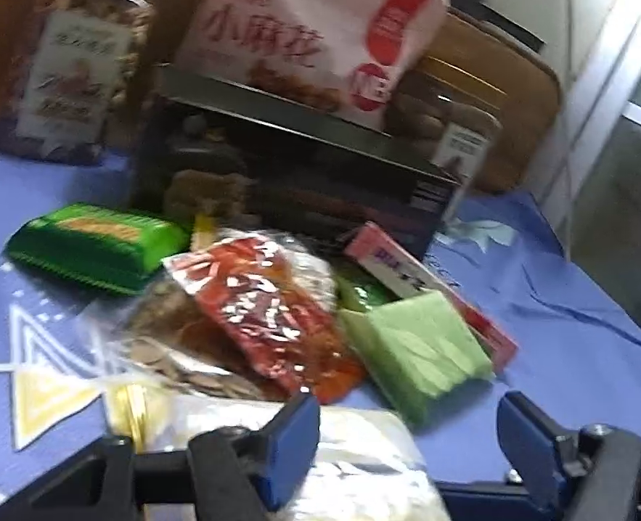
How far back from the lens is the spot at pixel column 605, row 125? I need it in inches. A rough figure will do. 26 inches, roughly.
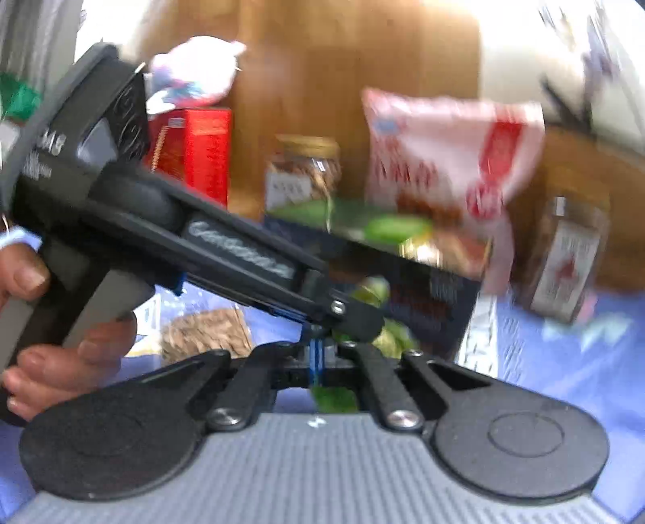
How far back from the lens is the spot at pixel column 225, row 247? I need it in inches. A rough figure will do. 4 inches, roughly.
